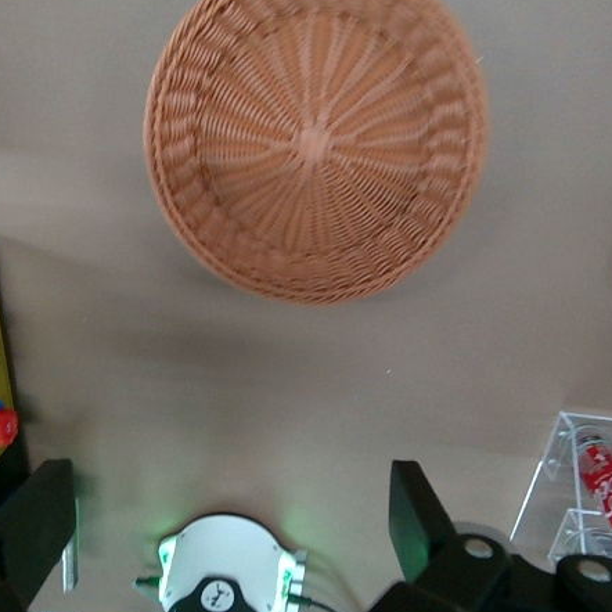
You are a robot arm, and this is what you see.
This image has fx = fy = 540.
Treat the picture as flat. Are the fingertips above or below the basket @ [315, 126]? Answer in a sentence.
In the picture, the fingertips are below the basket @ [315, 126].
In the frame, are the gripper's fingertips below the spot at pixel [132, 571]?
No.
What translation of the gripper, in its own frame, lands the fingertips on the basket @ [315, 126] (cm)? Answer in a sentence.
My fingers reach the basket @ [315, 126] once I move 5.0 cm to the right, 15.1 cm up and 36.1 cm forward.
